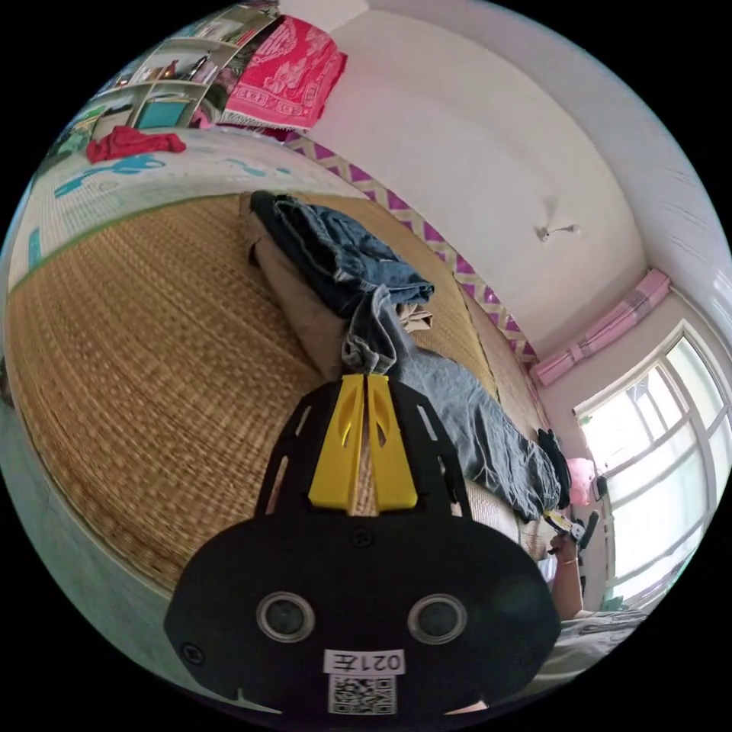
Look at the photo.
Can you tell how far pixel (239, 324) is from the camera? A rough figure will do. 9 inches
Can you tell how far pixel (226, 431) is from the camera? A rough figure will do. 6 inches
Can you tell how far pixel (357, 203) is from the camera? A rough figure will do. 43 inches
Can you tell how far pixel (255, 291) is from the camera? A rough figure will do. 11 inches
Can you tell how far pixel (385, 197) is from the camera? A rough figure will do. 61 inches
